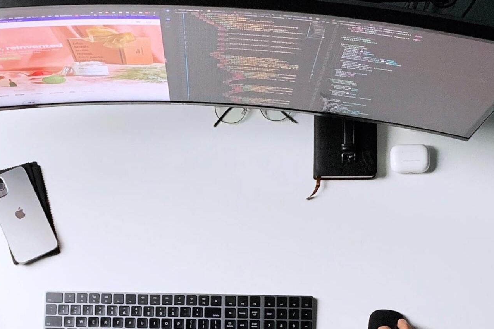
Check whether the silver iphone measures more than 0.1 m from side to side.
no
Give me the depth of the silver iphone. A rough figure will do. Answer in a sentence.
The depth is 1.3 m.
